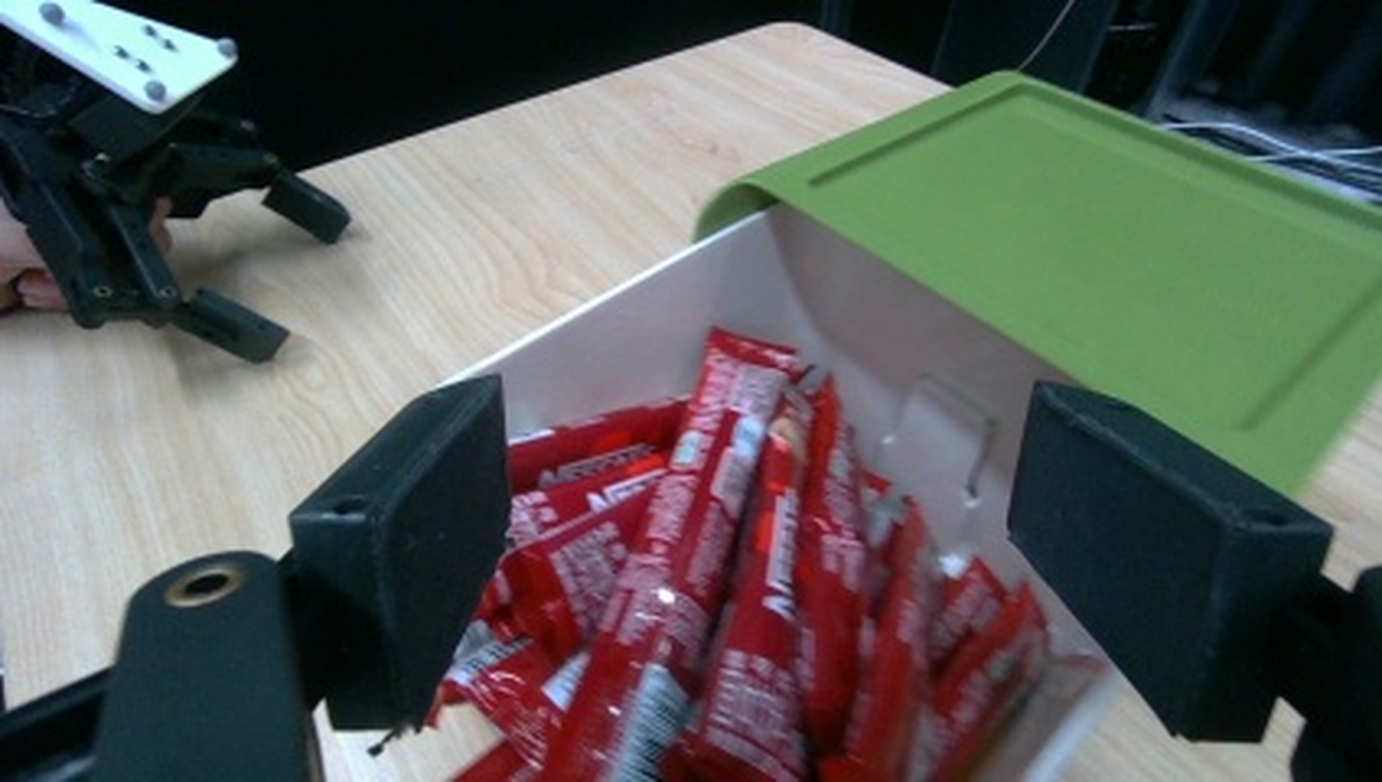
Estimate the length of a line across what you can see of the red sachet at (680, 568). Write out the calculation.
Actual span ≈ 2.0 cm
Edge pixels: (633, 551), (721, 584)
Span in pixels = √((721 − 633)² + (584 − 551)²) = 94 px
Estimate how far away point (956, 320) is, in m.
0.189
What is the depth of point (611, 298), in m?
0.184
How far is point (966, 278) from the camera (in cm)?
16.9
